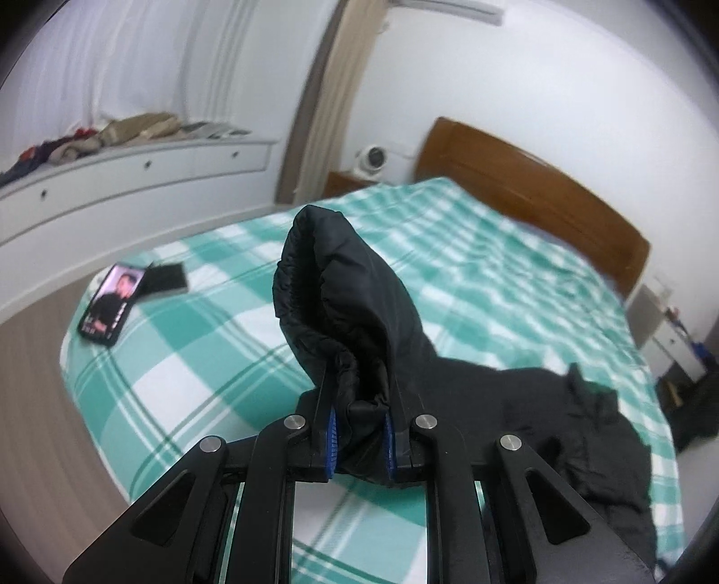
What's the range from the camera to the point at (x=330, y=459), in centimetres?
6.4 cm
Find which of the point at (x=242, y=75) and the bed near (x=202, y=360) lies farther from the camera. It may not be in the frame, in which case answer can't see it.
the point at (x=242, y=75)
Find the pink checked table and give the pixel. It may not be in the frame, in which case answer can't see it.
can't see it
